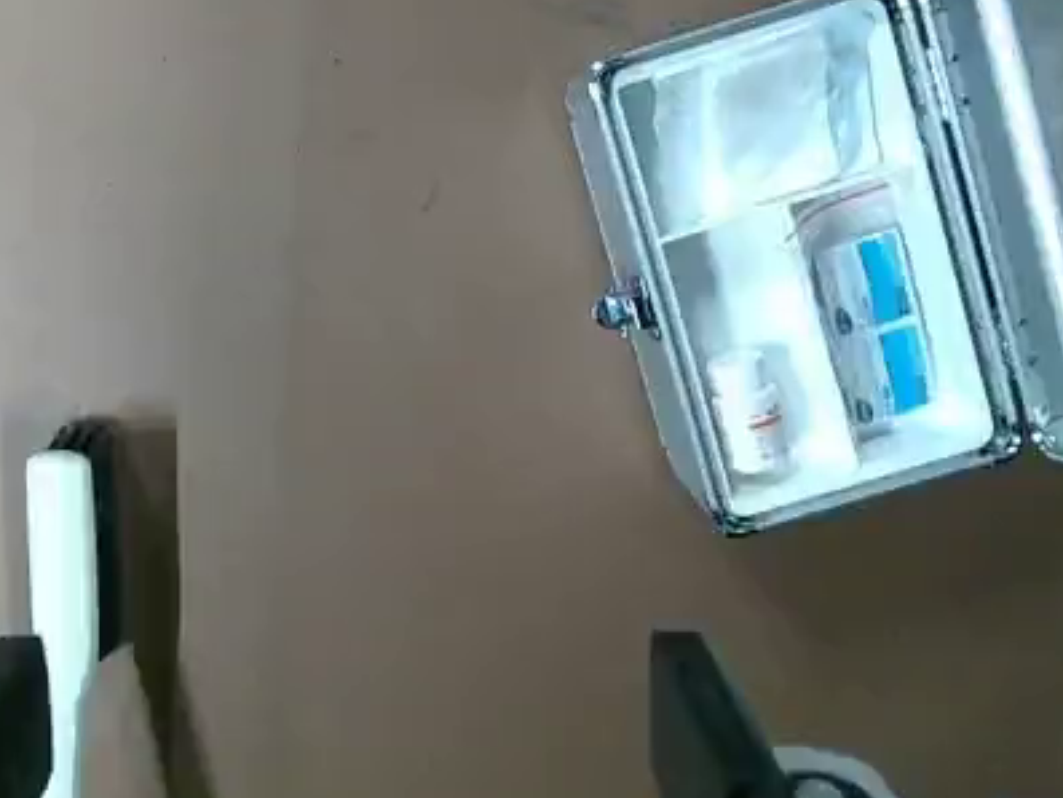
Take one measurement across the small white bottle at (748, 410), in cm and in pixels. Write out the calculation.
Actual span ≈ 6.4 cm
Opposite edges: (734, 351), (765, 475)
Span in the image = √((765 − 734)² + (475 − 351)²) = 128 px
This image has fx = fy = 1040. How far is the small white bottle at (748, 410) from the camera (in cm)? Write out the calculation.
Depth = focal length × actual span ÷ span in the image = 1040 × 6.4 ÷ 128 = 52.0 cm
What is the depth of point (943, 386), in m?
0.528
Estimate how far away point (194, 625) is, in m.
0.650
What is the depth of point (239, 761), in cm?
65.7
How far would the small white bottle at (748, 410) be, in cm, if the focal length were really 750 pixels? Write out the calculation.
Depth = focal length × actual span ÷ span in the image = 750 × 6.4 ÷ 128 = 37.5 cm
